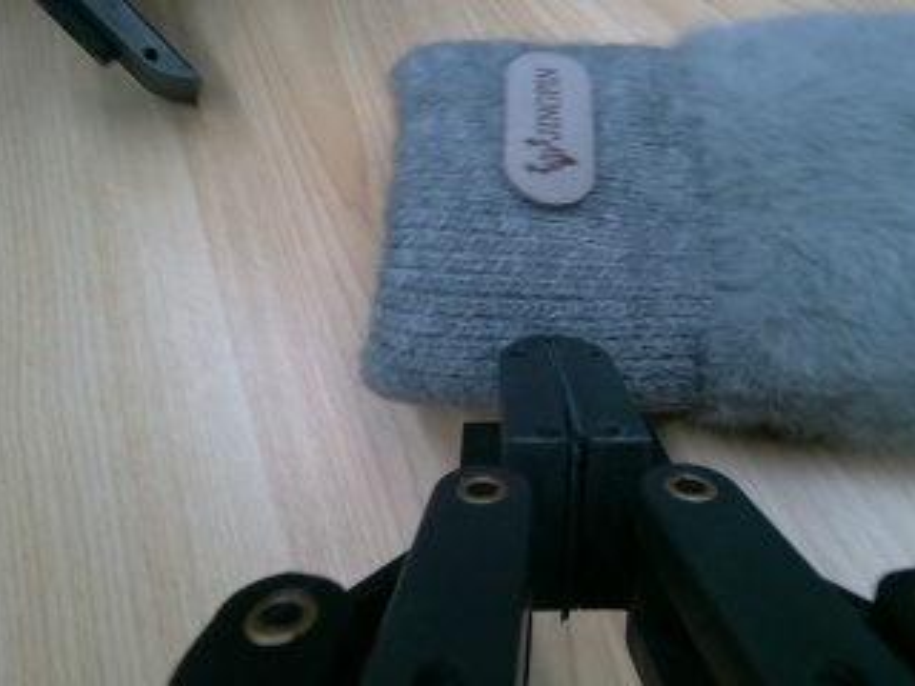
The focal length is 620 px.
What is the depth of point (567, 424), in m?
0.079
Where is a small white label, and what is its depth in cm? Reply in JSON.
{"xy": [550, 161], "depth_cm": 12.9}
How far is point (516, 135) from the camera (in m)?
0.131
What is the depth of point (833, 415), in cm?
11.7
